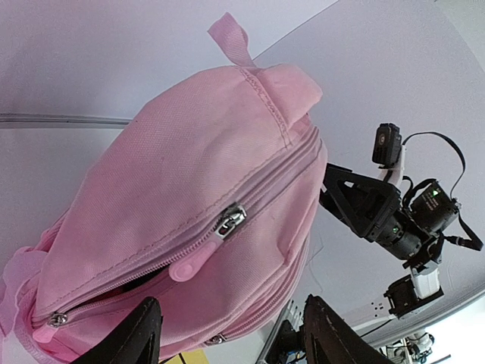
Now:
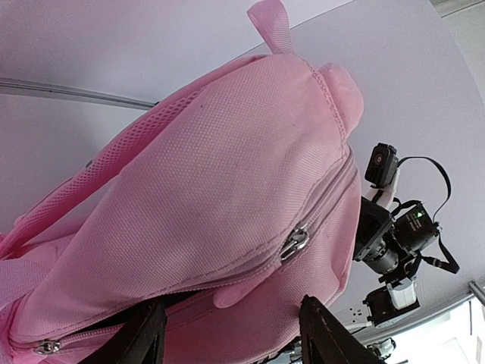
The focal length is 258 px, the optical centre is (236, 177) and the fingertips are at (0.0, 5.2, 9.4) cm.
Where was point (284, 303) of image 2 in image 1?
[228, 275]
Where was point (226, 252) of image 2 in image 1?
[162, 225]
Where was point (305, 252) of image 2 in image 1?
[245, 230]
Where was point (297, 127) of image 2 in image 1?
[219, 125]
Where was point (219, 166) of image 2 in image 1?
[150, 161]
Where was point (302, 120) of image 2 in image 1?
[226, 118]
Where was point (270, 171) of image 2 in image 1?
[193, 161]
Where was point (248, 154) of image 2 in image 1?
[172, 150]
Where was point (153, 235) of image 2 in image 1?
[109, 213]
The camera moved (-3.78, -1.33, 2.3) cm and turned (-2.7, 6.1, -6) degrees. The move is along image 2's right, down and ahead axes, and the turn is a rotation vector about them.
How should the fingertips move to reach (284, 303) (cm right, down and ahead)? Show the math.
In image 1: (228, 275)
Lens distortion: large, but it mostly cancels out here
Corrected for the turn = (228, 275) rotated by (2.7, -6.1, 6) degrees = (191, 260)
Shift in x = 191 - 284 = -93 px
Pixels from centre = 191 - 236 = -45 px
Depth = (focal length · move right - pixels from centre · move ahead) / shift = (258 · (-3.78) - (-45) · 2.3) / (-93) = (-975.24 - (-103.5)) / (-93) = -871.74 / (-93) = 9.4 cm
Right of the camera ≈ 1.9 cm
Down from the camera ≈ 5.0 cm
Offset = (right, down, depth) - fingertips = (1.9, 5.0, 9.4) - (0.0, 5.2, 9.4) = (1.9, -0.2, 0.0) cm
Between the fingers? yes
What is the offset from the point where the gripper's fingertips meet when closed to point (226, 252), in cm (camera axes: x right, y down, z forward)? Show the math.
In image 1: (162, 225)
Lens distortion: small
Corrected for the turn = (162, 225) rotated by (2.7, -6.1, 6) degrees = (128, 204)
Shift in x = 128 - 226 = -98 px
Pixels from centre = 128 - 236 = -108 px
Depth = (focal length · move right - pixels from centre · move ahead) / shift = (258 · (-3.78) - (-108) · 2.3) / (-98) = (-975.24 - (-248.4)) / (-98) = -726.84 / (-98) = 7.4 cm
Right of the camera = (x - centre x) · depth / focal length = (226 - 236) · 7.4 / 258 = -0.3 cm
Down from the camera = (y - centre y) · depth / focal length = (252 - 177) · 7.4 / 258 = 2.2 cm
Offset = (right, down, depth) - fingertips = (-0.3, 2.2, 7.4) - (0.0, 5.2, 9.4) = (-0.3, -3.0, -2.0) cm
Between the fingers? no
